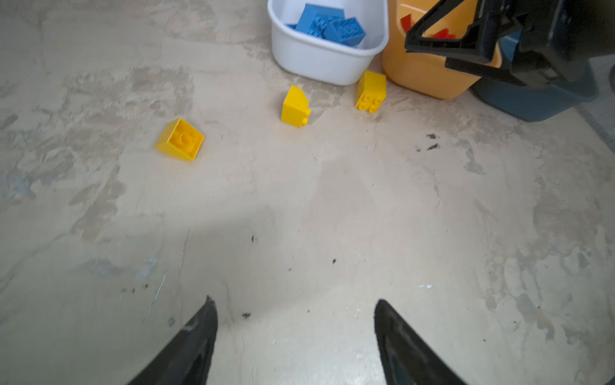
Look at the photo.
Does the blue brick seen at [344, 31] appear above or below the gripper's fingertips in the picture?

The blue brick seen at [344, 31] appears above the gripper's fingertips in the picture.

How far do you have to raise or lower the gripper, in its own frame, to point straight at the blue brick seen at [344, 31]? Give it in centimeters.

The TCP, moving up or down in the tool frame to center on the blue brick seen at [344, 31], needs to go 13.6 centimeters up.

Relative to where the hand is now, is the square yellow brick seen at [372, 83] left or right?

I'm going with right.

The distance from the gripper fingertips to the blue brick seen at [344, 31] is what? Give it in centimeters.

The fingertips are 35.4 centimeters from the blue brick seen at [344, 31].

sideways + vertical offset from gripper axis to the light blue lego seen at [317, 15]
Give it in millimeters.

The sideways and vertical offset from the gripper's axis to the light blue lego seen at [317, 15] is 34 millimeters right and 149 millimeters up.

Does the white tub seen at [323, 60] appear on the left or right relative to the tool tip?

The white tub seen at [323, 60]? right.

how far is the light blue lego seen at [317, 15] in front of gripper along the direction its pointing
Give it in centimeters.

Roughly 29.3 centimeters ahead of the tips.

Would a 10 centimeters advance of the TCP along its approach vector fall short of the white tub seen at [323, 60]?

yes

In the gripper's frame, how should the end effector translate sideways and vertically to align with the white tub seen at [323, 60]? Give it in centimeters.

The alignment correction needed for the white tub seen at [323, 60] in the gripper's own frame is 4.1 centimeters right and 9.8 centimeters up.

